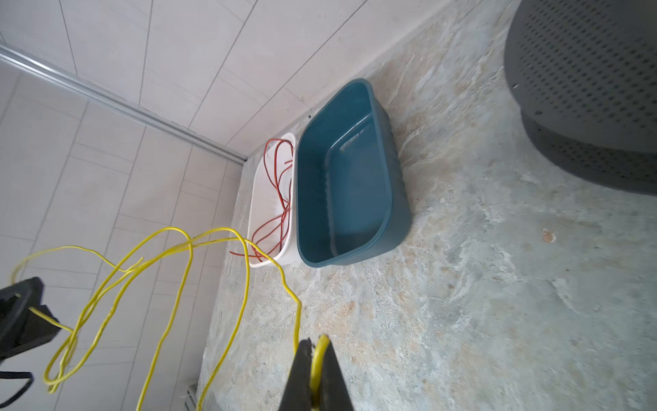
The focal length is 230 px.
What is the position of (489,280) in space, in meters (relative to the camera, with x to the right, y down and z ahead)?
(0.160, 0.051, 0.213)

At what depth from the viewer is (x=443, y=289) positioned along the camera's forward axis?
240 millimetres

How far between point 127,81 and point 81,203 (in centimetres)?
32.3

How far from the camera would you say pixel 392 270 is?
11.37 inches

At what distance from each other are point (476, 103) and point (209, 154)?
80.1 cm

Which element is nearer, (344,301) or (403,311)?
(403,311)

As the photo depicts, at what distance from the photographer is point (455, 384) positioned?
213 mm

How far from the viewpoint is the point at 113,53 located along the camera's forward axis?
513mm

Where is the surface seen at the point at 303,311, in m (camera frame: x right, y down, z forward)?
(-0.023, 0.145, 0.400)

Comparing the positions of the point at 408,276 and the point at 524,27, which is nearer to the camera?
the point at 524,27

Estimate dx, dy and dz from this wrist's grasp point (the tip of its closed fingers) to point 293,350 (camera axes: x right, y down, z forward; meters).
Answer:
(-0.038, 0.155, 0.300)

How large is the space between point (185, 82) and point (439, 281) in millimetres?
672

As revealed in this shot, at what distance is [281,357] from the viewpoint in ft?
1.361

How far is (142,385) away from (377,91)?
3.002 ft

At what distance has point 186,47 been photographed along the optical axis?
0.473m

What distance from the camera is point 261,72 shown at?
0.508m

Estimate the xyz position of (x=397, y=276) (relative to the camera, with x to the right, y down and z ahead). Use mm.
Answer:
(100, 63, 282)

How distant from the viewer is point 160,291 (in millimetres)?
701

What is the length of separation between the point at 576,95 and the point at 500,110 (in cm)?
9.9

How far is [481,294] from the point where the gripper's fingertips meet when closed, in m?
0.197

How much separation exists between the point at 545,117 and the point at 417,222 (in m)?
0.143

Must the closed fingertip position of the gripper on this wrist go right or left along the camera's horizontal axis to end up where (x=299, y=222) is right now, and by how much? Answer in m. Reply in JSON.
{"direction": "left", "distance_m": 0.025}

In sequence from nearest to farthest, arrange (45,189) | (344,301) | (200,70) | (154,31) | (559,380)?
1. (559,380)
2. (344,301)
3. (154,31)
4. (200,70)
5. (45,189)

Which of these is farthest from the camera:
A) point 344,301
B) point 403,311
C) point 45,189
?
point 45,189

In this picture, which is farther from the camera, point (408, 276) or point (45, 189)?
point (45, 189)

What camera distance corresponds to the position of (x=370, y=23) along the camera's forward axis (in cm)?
38.2

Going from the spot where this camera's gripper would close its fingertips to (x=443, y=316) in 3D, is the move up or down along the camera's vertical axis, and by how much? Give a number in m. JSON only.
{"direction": "down", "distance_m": 0.039}
